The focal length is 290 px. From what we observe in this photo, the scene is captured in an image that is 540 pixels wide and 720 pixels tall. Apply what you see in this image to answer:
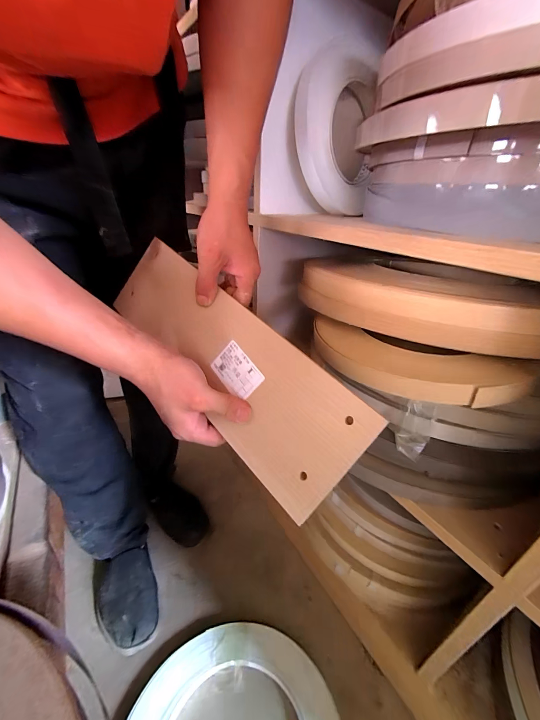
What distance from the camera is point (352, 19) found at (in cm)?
36.0

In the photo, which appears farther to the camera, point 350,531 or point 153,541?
point 153,541

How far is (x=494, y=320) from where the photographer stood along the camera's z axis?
0.867ft

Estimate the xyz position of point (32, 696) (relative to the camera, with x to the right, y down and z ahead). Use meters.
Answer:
(-0.163, 0.231, 0.198)

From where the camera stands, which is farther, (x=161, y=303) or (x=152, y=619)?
(x=152, y=619)

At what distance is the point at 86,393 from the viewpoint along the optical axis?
0.409 m

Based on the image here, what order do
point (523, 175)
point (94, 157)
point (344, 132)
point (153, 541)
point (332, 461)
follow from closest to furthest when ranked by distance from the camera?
1. point (332, 461)
2. point (523, 175)
3. point (94, 157)
4. point (344, 132)
5. point (153, 541)

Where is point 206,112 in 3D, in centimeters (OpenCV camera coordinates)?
(-6.4, -25.2, 29.4)

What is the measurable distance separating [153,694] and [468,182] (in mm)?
843

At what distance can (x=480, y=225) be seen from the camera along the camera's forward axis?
32.9cm

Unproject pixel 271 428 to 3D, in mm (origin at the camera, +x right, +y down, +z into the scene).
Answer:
(2, 64, 271)

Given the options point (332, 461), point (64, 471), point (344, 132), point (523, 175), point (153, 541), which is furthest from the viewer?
point (153, 541)

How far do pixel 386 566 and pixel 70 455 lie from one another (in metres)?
0.517

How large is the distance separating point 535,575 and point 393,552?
0.800 ft

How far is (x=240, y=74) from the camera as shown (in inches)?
10.55

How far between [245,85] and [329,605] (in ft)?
2.672

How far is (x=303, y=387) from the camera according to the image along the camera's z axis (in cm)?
26.8

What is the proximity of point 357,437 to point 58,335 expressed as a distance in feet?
0.853

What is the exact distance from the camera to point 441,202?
0.355 metres

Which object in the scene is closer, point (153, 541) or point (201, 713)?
point (201, 713)

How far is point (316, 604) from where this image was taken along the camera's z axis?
57.2cm

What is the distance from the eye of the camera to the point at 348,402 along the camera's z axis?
0.822 feet

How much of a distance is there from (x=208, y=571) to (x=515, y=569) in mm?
556
